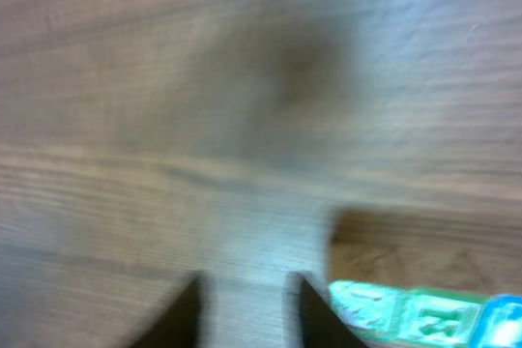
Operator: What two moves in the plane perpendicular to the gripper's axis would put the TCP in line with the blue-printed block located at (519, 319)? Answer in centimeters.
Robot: 10.5 cm right; 3.1 cm down
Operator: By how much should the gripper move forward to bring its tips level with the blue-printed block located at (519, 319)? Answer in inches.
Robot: Around 0.6 in
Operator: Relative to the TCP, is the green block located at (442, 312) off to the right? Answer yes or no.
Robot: Yes
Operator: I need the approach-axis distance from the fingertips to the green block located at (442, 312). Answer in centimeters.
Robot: Around 2.1 cm
